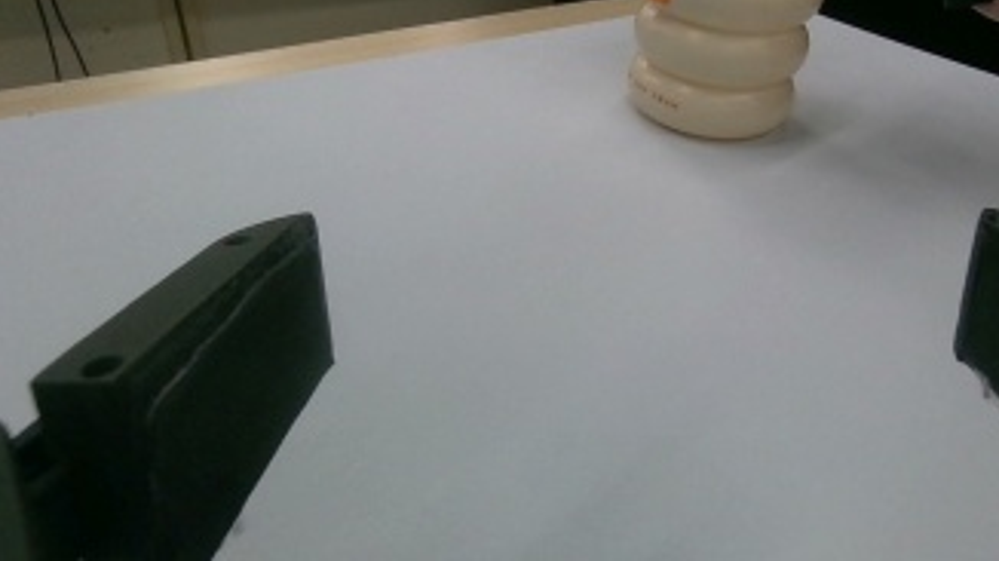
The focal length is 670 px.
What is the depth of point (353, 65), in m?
0.435
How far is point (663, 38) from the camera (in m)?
0.366
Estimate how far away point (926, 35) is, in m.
0.957
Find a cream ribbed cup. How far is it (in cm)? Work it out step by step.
Position in the image: (724, 41)
Endpoints: (641, 9), (803, 55)
Apparent span = √((803 - 641)² + (55 - 9)²) = 168 px
Physical span ≈ 9.4 cm
Distance from the camera = focal length · physical span / apparent span = 670 · 9.4 / 168 = 37.5 cm
